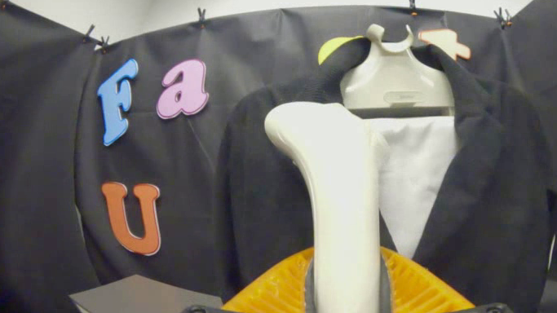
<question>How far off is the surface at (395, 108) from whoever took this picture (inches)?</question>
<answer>9.8 inches or so.</answer>
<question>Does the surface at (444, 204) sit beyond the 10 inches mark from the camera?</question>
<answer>no</answer>
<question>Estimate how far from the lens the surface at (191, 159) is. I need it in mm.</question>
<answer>785 millimeters, roughly.</answer>
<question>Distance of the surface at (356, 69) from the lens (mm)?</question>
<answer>It's 278 millimeters away.</answer>
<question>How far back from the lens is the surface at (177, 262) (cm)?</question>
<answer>Maybe 75.6 centimeters.</answer>
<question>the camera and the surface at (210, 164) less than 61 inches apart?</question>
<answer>yes</answer>
